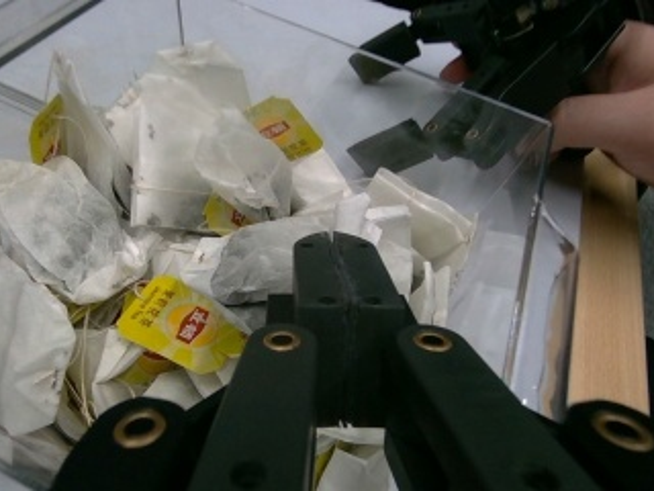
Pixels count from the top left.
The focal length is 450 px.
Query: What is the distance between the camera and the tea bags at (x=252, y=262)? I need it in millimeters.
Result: 119 mm.
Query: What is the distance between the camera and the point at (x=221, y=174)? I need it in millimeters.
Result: 135 mm.
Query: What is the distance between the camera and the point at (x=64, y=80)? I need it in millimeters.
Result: 132 mm.
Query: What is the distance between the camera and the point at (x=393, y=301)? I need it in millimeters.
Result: 84 mm.
